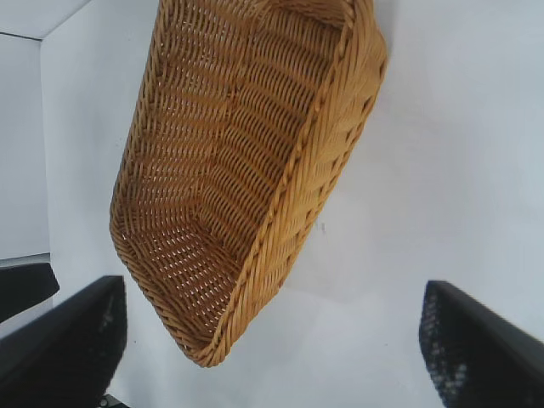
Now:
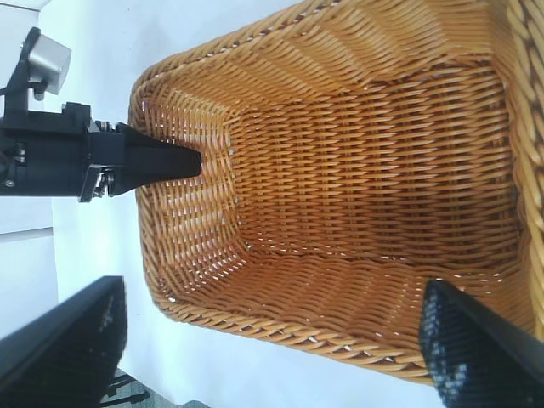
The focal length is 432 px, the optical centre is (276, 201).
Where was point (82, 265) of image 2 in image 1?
hidden
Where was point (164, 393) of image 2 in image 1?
out of view
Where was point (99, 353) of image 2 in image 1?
on the gripper
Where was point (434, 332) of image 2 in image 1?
on the gripper
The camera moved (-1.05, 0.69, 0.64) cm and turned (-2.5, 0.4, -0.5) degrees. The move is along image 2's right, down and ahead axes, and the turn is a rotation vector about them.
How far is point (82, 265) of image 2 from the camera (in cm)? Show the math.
In image 1: hidden, so can't triangulate
Depth by eye ~ 57.5 cm
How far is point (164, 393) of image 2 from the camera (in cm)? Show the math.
In image 1: out of view, so can't triangulate
Depth by eye ~ 47.2 cm
